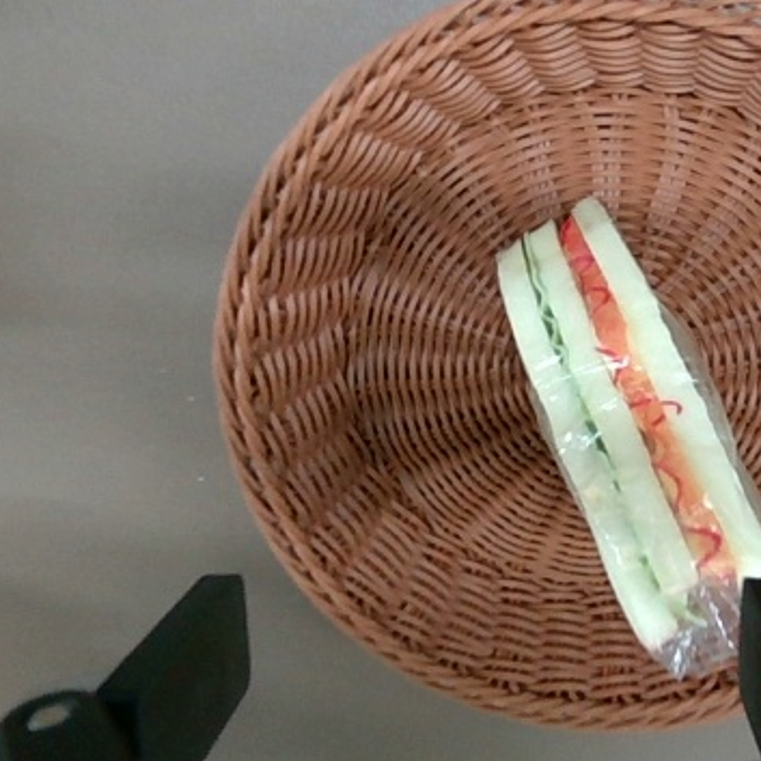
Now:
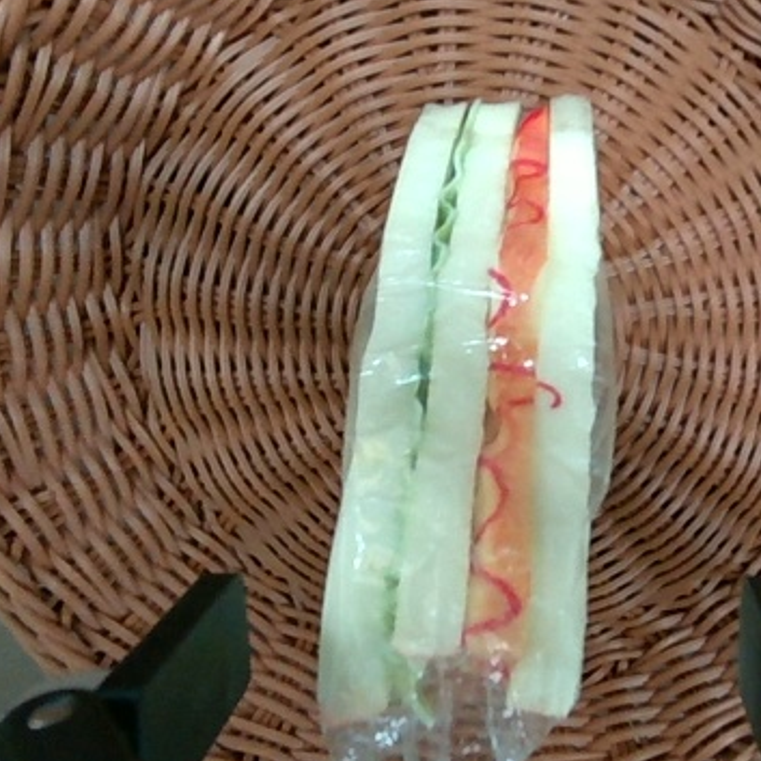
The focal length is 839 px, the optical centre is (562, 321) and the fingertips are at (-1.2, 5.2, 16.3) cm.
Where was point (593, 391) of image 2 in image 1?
[697, 390]
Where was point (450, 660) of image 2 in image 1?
[697, 586]
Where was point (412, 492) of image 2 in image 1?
[627, 507]
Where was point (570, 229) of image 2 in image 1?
[629, 294]
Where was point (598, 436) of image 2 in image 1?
[714, 416]
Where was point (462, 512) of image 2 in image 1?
[660, 503]
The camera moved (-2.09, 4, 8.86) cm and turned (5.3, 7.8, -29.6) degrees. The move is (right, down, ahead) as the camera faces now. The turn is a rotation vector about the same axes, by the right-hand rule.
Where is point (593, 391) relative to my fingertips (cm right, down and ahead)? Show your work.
Same point in image 1: (697, 390)
Lens distortion: small
Without the rotation = (697, 390) rotated by (-5.3, -7.8, 29.6) degrees = (516, 494)
Parallax in y = 494 - 391 = 103 px
Pixels from centre = 494 - 321 = 173 px
Depth = (focal length · move down - pixels from centre · move ahead) / parallax = (839 · 4 - 173 · 8.86) / 103 = (3356 - 1532.78) / 103 = 1823.22 / 103 = 17.7 cm
Right of the camera = (x - centre x) · depth / focal length = (593 - 562) · 17.7 / 839 = 0.7 cm
Down from the camera = (y - centre y) · depth / focal length = (391 - 321) · 17.7 / 839 = 1.5 cm
Offset = (right, down, depth) - fingertips = (0.7, 1.5, 17.7) - (-1.2, 5.2, 16.3) = (1.9, -3.7, 1.4) cm
Between the fingers? no
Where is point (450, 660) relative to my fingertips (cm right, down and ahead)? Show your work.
Same point in image 1: (697, 586)
Lens distortion: small, but the parallax is too slight for a reliable depth
Depth ≈ 14.7 cm
Right of the camera = (x - centre x) · depth / focal length = (450 - 562) · 14.7 / 839 = -2.0 cm
Down from the camera = (y - centre y) · depth / focal length = (660 - 321) · 14.7 / 839 = 5.9 cm
Offset = (right, down, depth) - fingertips = (-2.0, 5.9, 14.7) - (-1.2, 5.2, 16.3) = (-0.8, 0.7, -1.6) cm
Between the fingers? yes
